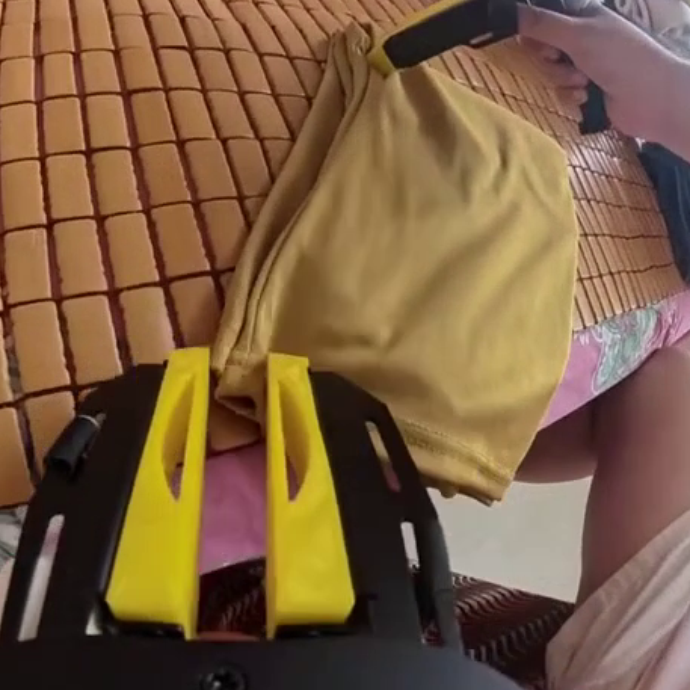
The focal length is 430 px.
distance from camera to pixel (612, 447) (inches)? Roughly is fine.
19 inches
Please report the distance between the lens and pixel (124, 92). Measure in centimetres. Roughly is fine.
21 centimetres
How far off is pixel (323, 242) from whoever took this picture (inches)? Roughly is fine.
9 inches
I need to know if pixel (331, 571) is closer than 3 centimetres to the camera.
No
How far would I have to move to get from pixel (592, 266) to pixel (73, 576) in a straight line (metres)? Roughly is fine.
0.49 metres
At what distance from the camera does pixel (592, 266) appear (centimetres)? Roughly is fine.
41 centimetres
